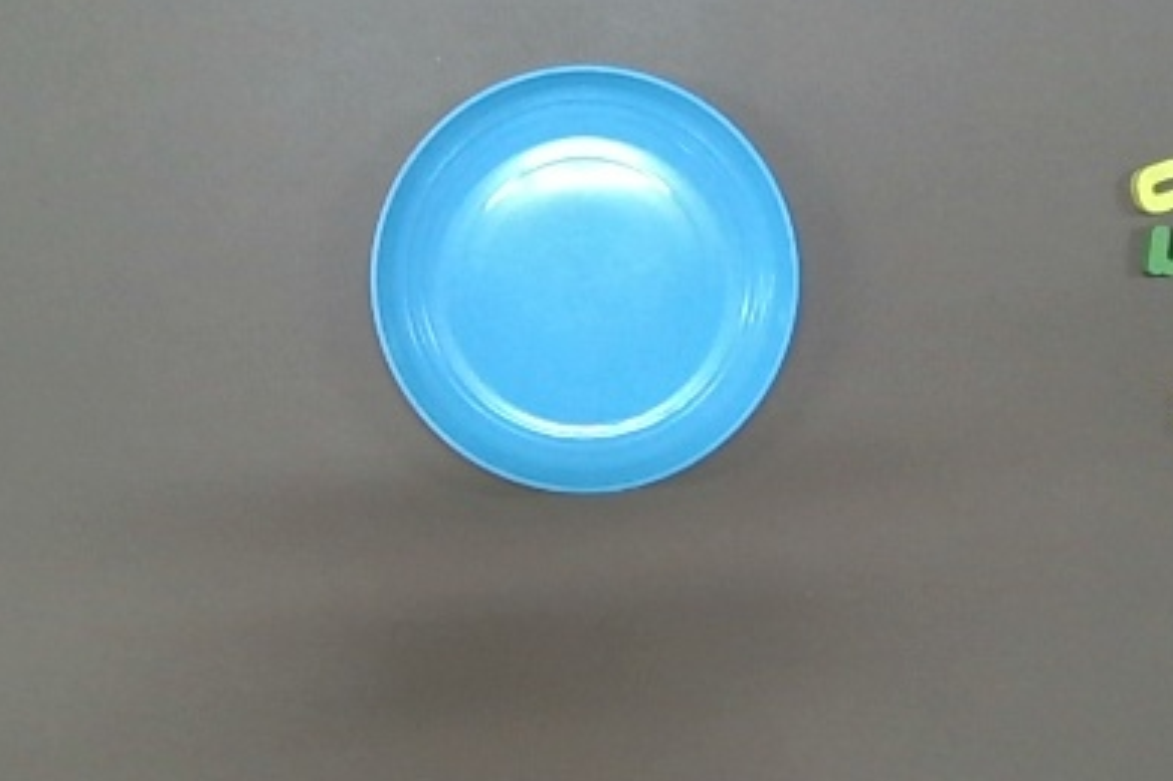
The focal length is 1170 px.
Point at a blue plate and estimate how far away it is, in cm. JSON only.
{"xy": [583, 242], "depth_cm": 55.5}
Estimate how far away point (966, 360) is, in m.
0.571
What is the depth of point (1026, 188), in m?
0.559
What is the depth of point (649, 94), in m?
0.533
